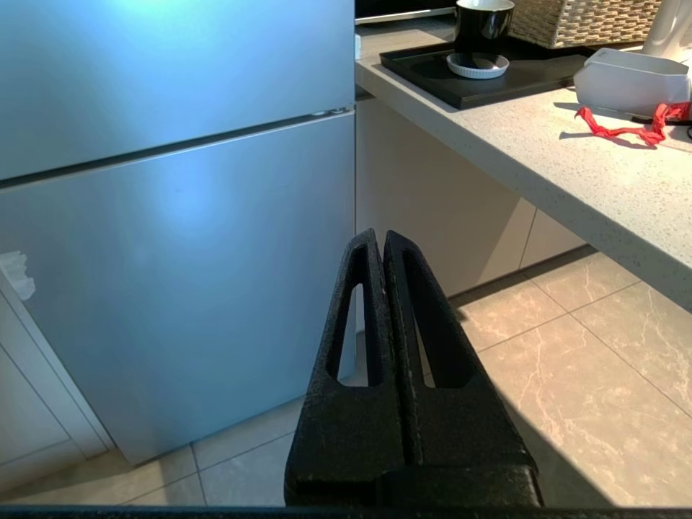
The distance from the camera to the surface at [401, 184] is 1070 mm.
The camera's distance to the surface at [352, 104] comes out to 825 mm.
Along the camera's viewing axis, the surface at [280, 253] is 943 mm out.
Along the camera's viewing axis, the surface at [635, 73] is 638 mm out.
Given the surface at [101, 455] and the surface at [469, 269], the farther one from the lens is the surface at [469, 269].
